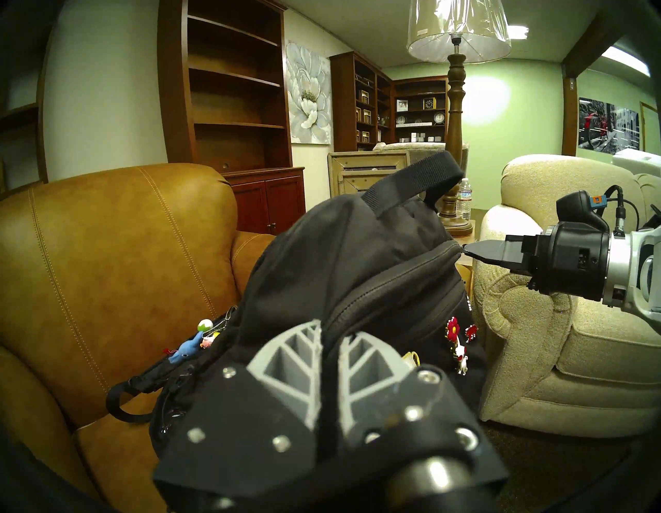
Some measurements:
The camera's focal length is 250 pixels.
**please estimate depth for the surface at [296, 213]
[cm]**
206.8 cm

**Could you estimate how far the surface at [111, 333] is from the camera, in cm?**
42.8 cm

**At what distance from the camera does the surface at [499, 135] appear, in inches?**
139.7 in

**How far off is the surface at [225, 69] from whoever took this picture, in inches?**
64.6 in

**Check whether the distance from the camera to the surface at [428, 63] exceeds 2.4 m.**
yes

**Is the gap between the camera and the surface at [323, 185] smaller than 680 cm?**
yes

